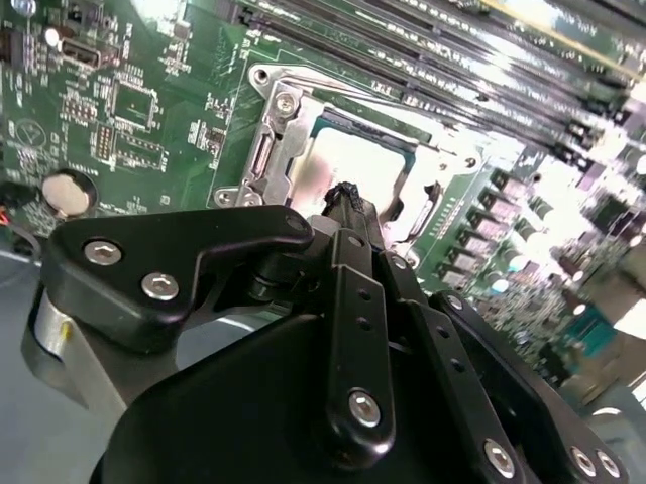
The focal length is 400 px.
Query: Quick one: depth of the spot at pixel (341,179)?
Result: 16.9 centimeters
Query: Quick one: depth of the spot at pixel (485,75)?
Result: 15.3 centimeters
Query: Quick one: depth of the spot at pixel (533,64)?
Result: 15.1 centimeters
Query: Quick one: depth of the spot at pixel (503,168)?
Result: 17.5 centimeters
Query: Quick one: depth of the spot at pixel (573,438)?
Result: 8.4 centimeters
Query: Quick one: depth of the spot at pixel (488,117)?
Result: 16.2 centimeters
